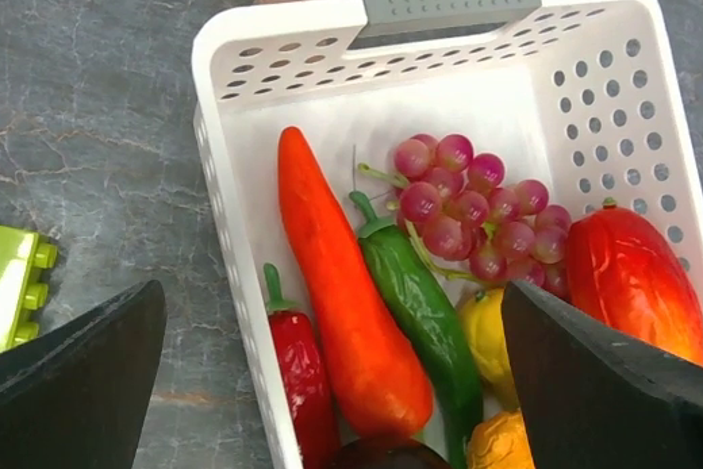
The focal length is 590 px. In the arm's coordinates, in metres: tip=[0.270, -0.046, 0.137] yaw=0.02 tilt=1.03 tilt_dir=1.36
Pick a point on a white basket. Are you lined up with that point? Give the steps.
White basket: pixel (552, 87)
Where the gripper would land if lowered straight down: (245, 291)
Offset right in the picture ≈ 0.165 m
Offset up in the picture ≈ 0.108 m
Picture right, in the arm's axes = (cos(yaw), sin(yaw)) = (cos(0.02), sin(0.02)) = (1.000, 0.020)
Picture up, in the arm's axes = (-sin(yaw), cos(yaw)) = (-0.020, 1.000)
Move = offset right * picture right + offset up * picture up = 0.165 * (1.000, 0.020) + 0.108 * (-0.020, 1.000) = (0.163, 0.111) m
Goal = tip + move = (0.270, -0.046) + (0.163, 0.111) = (0.433, 0.065) m
Distance to move = sqrt(0.163^2 + 0.111^2) = 0.197 m
Lined up (within 0.02 m)? 0.197 >= 0.02, so no
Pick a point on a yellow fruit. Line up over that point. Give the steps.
Yellow fruit: pixel (480, 312)
Where the gripper would land if lowered straight down: (245, 291)
Offset right in the picture ≈ 0.112 m
Offset up in the picture ≈ -0.011 m
Picture right, in the arm's axes = (cos(yaw), sin(yaw)) = (cos(0.02), sin(0.02)) = (1.000, 0.020)
Picture up, in the arm's axes = (-sin(yaw), cos(yaw)) = (-0.020, 1.000)
Move = offset right * picture right + offset up * picture up = 0.112 * (1.000, 0.020) + (-0.011) * (-0.020, 1.000) = (0.112, -0.009) m
Goal = tip + move = (0.270, -0.046) + (0.112, -0.009) = (0.382, -0.055) m
Distance to move = sqrt(0.112^2 + (-0.009)^2) = 0.112 m
Lined up to begin with (within 0.02 m)? 0.112 >= 0.02, so no
